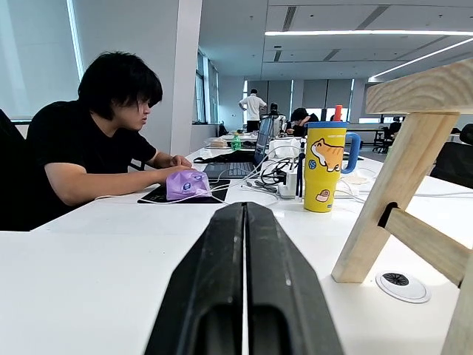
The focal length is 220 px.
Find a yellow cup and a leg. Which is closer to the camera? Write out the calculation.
Yellow cup: at (327, 166), depth ≈ 50.4 cm
Leg: at (388, 200), depth ≈ 22.2 cm
Compare the depths: 22.2 < 50.4
Answer: leg
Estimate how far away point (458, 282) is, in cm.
14.4
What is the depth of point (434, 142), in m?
0.194
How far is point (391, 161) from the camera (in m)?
0.213
